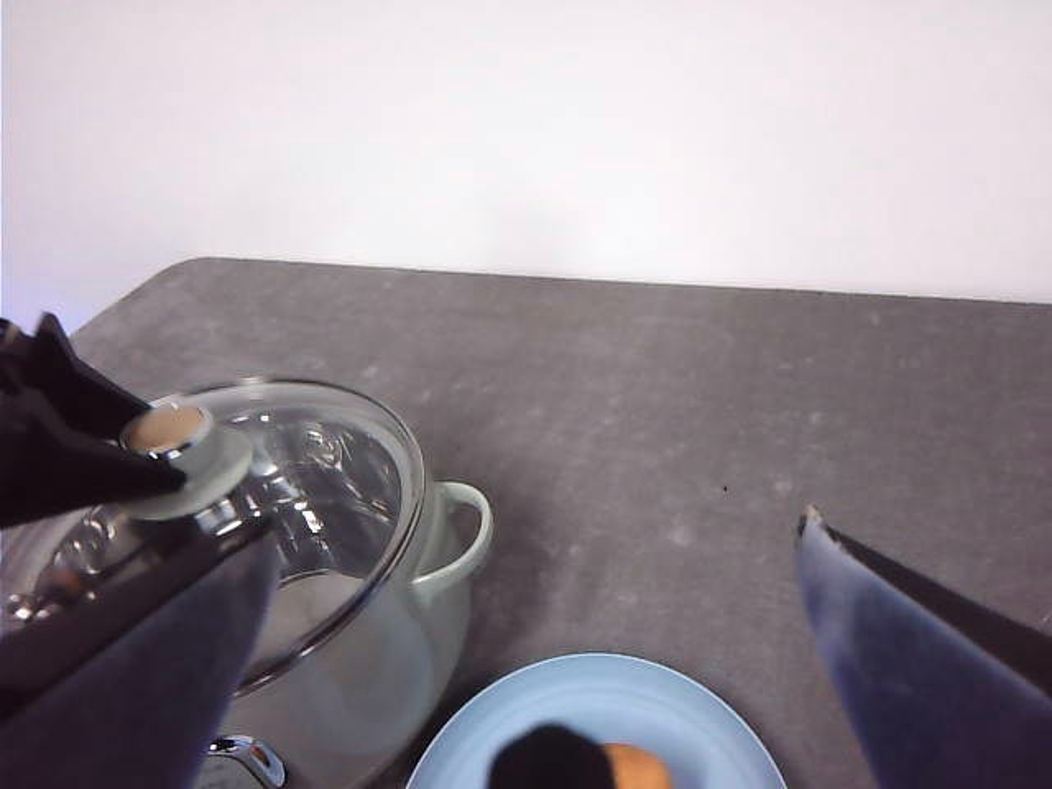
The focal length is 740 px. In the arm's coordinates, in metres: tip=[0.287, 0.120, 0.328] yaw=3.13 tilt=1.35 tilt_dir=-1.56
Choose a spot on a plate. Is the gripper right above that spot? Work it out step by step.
Plate: pixel (495, 740)
Spot straight below the gripper: below the picture
Gap right in the picture ≈ -0.053 m
Gap up in the picture ≈ 0.140 m
Picture right, in the arm's axes = (cos(yaw), sin(yaw)) = (cos(3.13), sin(3.13)) = (-1.000, 0.012)
Picture up, in the arm's axes = (-sin(yaw), cos(yaw)) = (-0.012, -1.000)
Move = gap right · picture right + gap up · picture up = -0.053 · (-1.000, 0.012) + 0.140 · (-0.012, -1.000) = (0.051, -0.141) m
Goal = tip + move = (0.287, 0.120) + (0.051, -0.141) = (0.338, -0.021) m
Length of the move = √(0.051² + (-0.141)²) = 0.150 m
Lined up (within 0.02 m)? 0.150 ≥ 0.02, so no
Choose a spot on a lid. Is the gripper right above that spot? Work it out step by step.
Lid: pixel (311, 495)
Spot straight below the gripper: below the picture
Gap right in the picture ≈ -0.177 m
Gap up in the picture ≈ 0.281 m
Picture right, in the arm's axes = (cos(yaw), sin(yaw)) = (cos(3.13), sin(3.13)) = (-1.000, 0.012)
Picture up, in the arm's axes = (-sin(yaw), cos(yaw)) = (-0.012, -1.000)
Move = gap right · picture right + gap up · picture up = -0.177 · (-1.000, 0.012) + 0.281 · (-0.012, -1.000) = (0.174, -0.283) m
Goal = tip + move = (0.287, 0.120) + (0.174, -0.283) = (0.461, -0.163) m
Length of the move = √(0.174² + (-0.283)²) = 0.332 m
Lined up (within 0.02 m)? 0.332 ≥ 0.02, so no
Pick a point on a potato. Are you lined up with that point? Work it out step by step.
Potato: pixel (635, 766)
Spot straight below the gripper: below the picture
Gap right in the picture ≈ 0.022 m
Gap up in the picture ≈ 0.097 m
Picture right, in the arm's axes = (cos(yaw), sin(yaw)) = (cos(3.13), sin(3.13)) = (-1.000, 0.012)
Picture up, in the arm's axes = (-sin(yaw), cos(yaw)) = (-0.012, -1.000)
Move = gap right · picture right + gap up · picture up = 0.022 · (-1.000, 0.012) + 0.097 · (-0.012, -1.000) = (-0.023, -0.097) m
Goal = tip + move = (0.287, 0.120) + (-0.023, -0.097) = (0.264, 0.023) m
Length of the move = √((-0.023)² + (-0.097)²) = 0.100 m
Lined up (within 0.02 m)? 0.100 ≥ 0.02, so no
